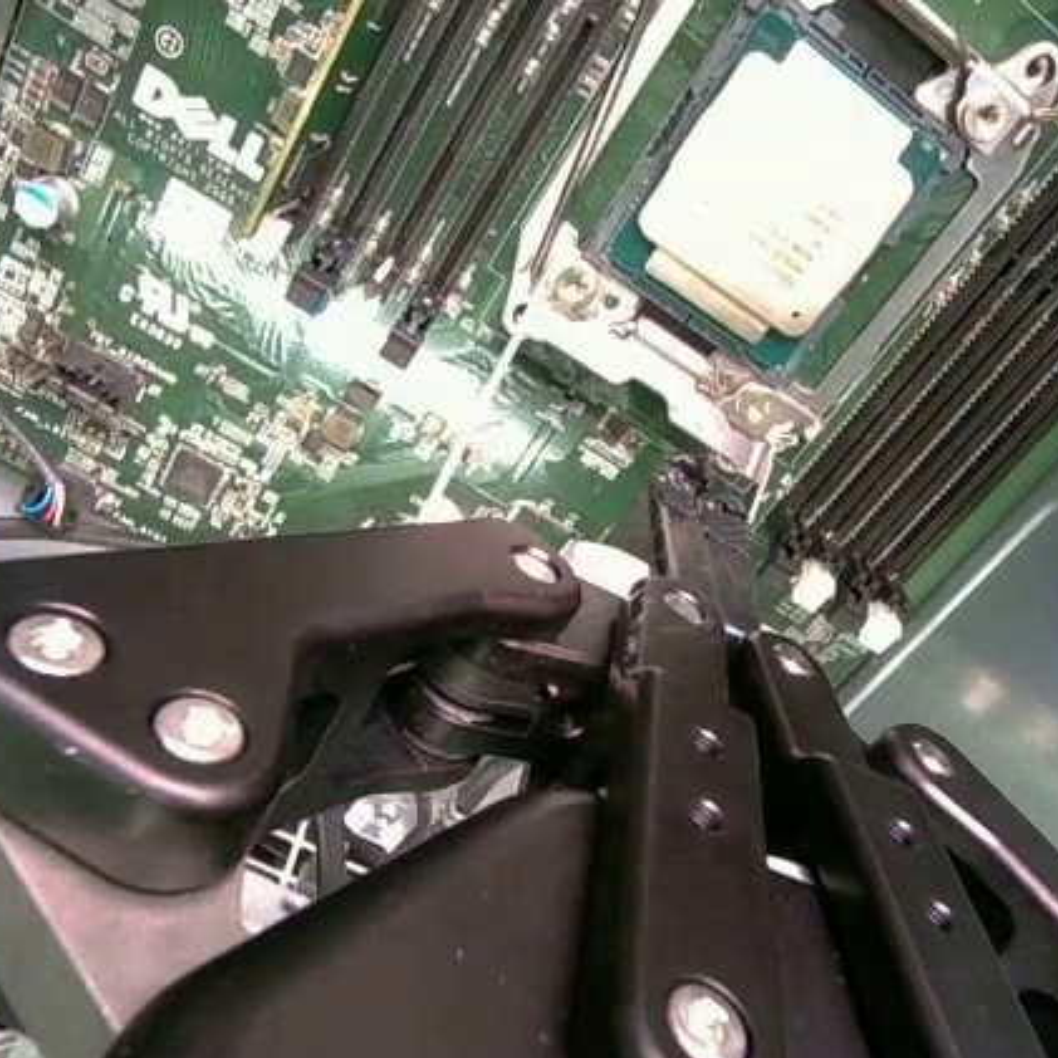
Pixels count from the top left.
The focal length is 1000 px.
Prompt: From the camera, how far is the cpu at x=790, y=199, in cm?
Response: 19.1 cm.

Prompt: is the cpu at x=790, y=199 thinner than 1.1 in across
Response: No.

